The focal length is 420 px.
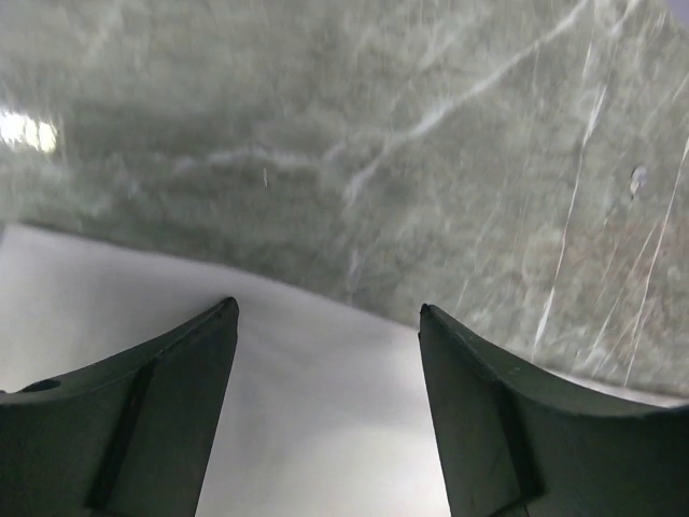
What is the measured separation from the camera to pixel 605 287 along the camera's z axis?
25.8 centimetres

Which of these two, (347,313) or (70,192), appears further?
(347,313)

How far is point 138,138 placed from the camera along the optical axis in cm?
12.9

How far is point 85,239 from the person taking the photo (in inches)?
5.06

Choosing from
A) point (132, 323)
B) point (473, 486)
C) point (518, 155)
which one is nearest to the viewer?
point (473, 486)

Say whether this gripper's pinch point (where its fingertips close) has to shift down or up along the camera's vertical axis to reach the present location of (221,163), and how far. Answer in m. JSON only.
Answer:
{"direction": "up", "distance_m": 0.051}

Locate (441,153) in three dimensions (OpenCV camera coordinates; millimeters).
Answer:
(43, -47, 182)

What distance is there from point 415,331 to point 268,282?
0.08 meters

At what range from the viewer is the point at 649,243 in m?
0.27

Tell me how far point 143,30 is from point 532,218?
0.19 m

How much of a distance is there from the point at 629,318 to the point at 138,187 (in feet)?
0.99

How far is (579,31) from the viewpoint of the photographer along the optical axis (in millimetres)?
203

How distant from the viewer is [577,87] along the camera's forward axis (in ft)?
0.69

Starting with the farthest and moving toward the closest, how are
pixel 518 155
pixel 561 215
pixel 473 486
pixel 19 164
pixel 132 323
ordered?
pixel 561 215 > pixel 518 155 > pixel 132 323 > pixel 19 164 > pixel 473 486

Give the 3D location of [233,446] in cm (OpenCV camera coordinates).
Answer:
(-4.4, 7.3, 16.6)

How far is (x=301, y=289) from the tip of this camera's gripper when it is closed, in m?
0.02

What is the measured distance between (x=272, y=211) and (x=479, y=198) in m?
0.10

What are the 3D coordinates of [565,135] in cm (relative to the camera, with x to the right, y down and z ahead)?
(11.4, -6.5, 21.4)

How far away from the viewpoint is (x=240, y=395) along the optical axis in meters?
0.16

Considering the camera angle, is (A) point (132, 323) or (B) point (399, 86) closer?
(A) point (132, 323)

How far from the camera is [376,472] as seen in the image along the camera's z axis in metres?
0.20

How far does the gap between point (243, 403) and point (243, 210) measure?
0.247ft

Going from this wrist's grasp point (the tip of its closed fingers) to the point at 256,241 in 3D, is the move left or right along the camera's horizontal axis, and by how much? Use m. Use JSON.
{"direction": "left", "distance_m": 0.025}

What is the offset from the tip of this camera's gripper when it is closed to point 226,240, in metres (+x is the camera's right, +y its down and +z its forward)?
(-0.035, -0.025, -0.001)

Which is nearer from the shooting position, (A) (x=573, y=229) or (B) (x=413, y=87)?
(B) (x=413, y=87)

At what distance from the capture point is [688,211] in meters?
0.28
